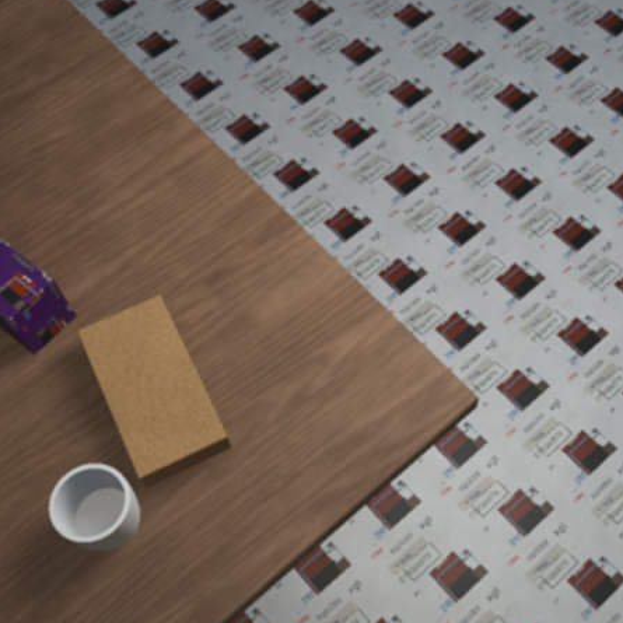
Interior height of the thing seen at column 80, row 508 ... 0.053 m
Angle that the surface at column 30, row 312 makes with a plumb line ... 1°
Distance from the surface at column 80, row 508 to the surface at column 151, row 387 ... 0.140 m
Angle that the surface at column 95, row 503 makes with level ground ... 0°
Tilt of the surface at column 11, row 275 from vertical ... 90°
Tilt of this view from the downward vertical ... 28°
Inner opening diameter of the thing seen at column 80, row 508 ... 0.067 m
